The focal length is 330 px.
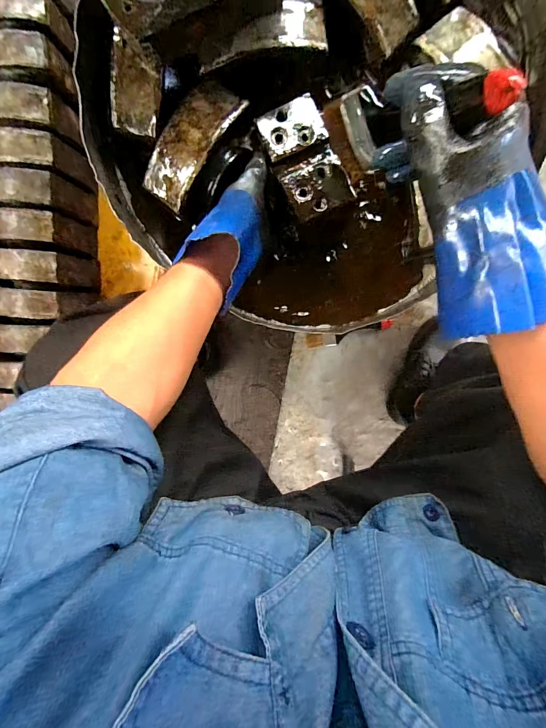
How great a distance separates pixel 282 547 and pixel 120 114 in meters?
0.522

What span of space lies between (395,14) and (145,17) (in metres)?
0.282

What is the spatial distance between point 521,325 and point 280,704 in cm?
26.6

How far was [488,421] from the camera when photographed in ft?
1.250

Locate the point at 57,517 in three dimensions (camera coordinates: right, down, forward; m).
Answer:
(-0.122, 0.087, 0.186)

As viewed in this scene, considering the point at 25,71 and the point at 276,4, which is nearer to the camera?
the point at 276,4

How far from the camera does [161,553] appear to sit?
228 millimetres

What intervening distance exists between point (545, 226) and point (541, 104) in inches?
12.16

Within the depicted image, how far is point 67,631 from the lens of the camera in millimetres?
157

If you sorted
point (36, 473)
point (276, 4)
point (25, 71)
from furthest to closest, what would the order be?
point (25, 71) → point (276, 4) → point (36, 473)

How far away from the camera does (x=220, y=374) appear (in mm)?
855

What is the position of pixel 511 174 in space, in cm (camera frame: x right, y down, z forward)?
(16.8, -13.3, 23.1)

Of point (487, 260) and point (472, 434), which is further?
point (472, 434)

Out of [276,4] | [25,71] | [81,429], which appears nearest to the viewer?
[81,429]

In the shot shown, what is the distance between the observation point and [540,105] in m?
0.409

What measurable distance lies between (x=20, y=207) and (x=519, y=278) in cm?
87.1

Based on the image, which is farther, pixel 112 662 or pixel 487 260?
pixel 487 260

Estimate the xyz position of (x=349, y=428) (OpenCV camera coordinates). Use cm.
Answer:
(20.2, 17.1, 86.4)

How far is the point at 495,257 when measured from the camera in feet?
0.767

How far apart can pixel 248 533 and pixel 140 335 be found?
190mm

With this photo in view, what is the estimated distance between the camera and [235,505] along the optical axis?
0.293 metres

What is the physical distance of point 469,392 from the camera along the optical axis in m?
0.403

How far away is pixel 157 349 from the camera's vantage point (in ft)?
0.982
